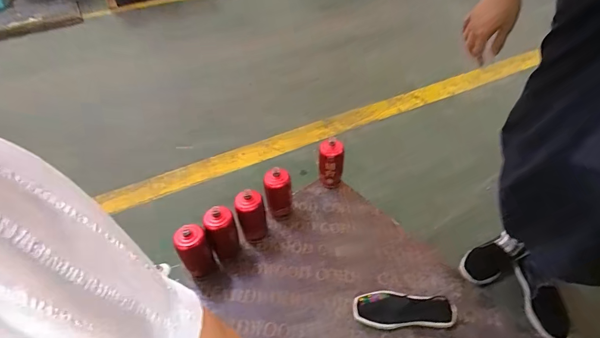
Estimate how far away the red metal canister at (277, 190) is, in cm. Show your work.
Opposite edges: (274, 167), (282, 218)
Actual size ~ 15.3 cm
Size in pixels = sqrt((282 - 274)**2 + (218 - 167)**2) = 52 px
Focal length ~ 340 px
Depth = focal length * actual size / size in pixels = 340 * 15.3 / 52 = 100.0 cm
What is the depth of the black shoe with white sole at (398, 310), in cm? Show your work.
Opposite edges: (352, 310), (457, 310)
Actual size ~ 25.8 cm
Size in pixels = 457 - 352 = 105 px
Depth = focal length * actual size / size in pixels = 340 * 25.8 / 105 = 83.5 cm
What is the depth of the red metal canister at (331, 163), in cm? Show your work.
Opposite edges: (332, 137), (330, 188)
Actual size ~ 16.5 cm
Size in pixels = sqrt((332 - 330)**2 + (188 - 137)**2) = 51 px
Depth = focal length * actual size / size in pixels = 340 * 16.5 / 51 = 110.0 cm
